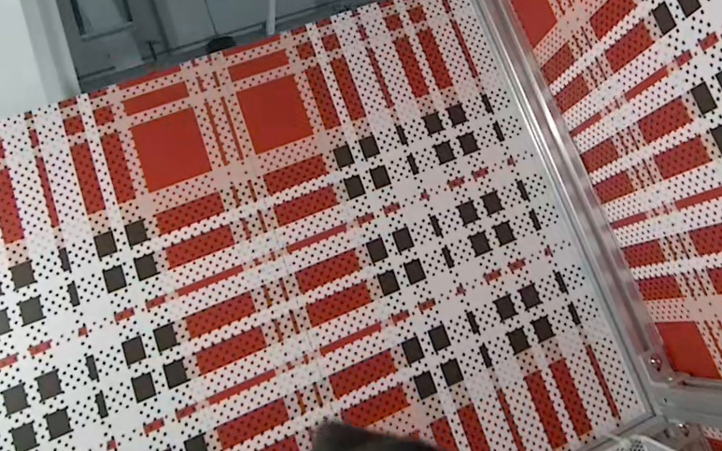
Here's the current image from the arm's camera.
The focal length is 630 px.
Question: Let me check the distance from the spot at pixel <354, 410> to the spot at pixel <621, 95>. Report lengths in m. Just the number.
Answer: 0.386

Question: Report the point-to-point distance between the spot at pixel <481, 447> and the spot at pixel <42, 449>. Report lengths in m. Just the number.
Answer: 0.419

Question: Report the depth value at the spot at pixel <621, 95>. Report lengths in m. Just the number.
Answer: 0.582

